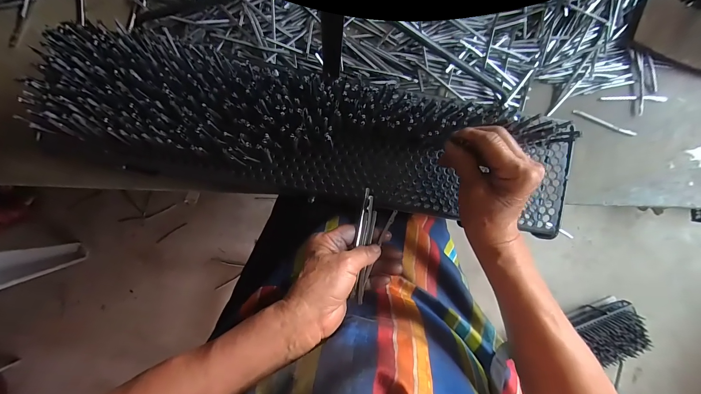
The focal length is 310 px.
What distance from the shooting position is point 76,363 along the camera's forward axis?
2.829 feet

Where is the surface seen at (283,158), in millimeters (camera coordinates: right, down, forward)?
(-78, -45, 361)

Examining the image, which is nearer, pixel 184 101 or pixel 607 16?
pixel 184 101

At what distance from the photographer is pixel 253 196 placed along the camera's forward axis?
0.958m

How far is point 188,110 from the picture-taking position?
32.0cm

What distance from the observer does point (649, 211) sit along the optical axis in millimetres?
1035

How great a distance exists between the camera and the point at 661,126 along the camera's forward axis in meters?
0.489

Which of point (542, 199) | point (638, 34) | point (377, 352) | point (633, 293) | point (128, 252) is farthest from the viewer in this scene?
point (633, 293)

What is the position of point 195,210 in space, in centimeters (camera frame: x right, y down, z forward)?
(-47.8, 4.0, 94.6)

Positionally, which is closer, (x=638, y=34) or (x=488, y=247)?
(x=488, y=247)

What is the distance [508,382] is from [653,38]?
54.2 cm

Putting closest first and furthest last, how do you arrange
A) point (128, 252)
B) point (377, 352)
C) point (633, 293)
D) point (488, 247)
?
point (377, 352)
point (488, 247)
point (128, 252)
point (633, 293)

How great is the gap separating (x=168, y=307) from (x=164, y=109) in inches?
31.45

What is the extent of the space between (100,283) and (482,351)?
1.050 meters

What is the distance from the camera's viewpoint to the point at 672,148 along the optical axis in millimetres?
490

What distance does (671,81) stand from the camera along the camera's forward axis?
48.3 cm

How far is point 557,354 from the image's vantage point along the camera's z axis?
27.3 cm

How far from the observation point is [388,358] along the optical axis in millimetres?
262

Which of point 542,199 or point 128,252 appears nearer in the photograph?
point 542,199

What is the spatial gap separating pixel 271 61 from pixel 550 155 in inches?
15.32

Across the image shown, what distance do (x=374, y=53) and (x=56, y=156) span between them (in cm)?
46.4

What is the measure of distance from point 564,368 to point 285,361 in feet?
0.802

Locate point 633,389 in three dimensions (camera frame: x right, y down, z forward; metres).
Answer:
(0.939, 0.638, 1.020)
